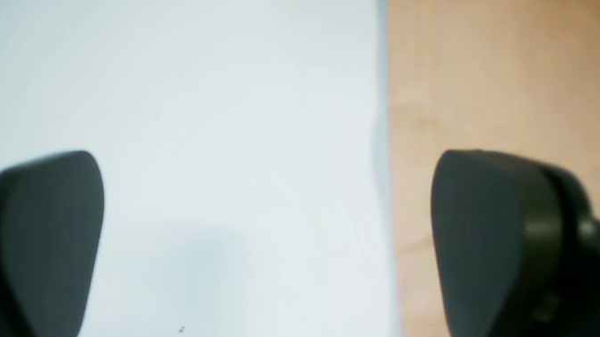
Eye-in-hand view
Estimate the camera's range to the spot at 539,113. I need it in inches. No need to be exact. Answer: The spot at 539,113 sits about 8 inches away.
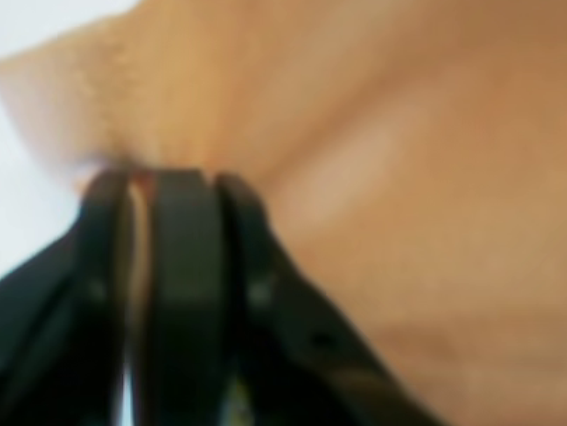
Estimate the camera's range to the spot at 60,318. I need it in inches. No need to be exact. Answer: The spot at 60,318 sits about 3 inches away.
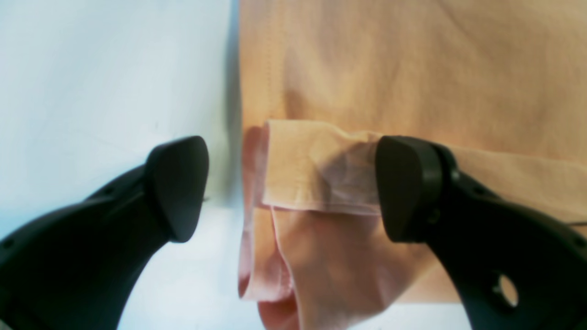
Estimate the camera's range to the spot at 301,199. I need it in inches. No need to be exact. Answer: The spot at 301,199 sits about 4 inches away.
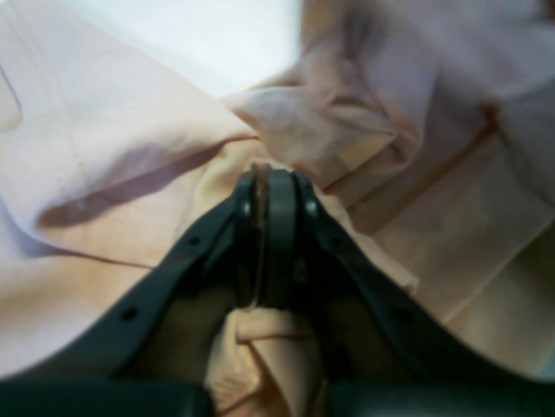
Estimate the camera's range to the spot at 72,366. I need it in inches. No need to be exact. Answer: The spot at 72,366 sits about 2 inches away.
